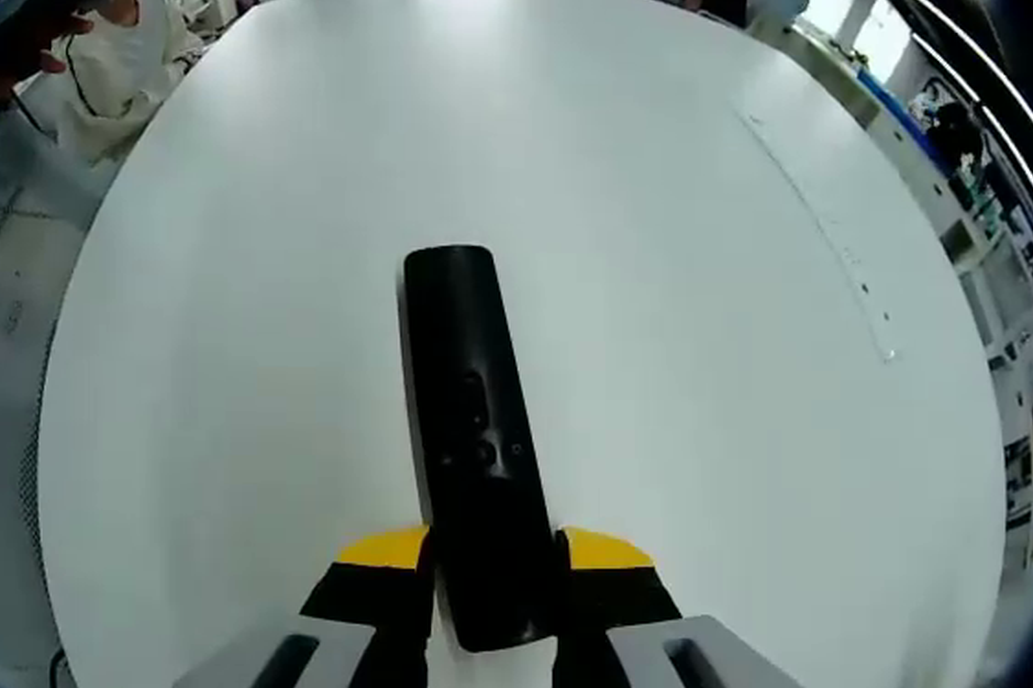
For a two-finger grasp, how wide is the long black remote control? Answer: Roughly 3.5 cm.
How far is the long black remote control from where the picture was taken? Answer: Roughly 10.8 cm.
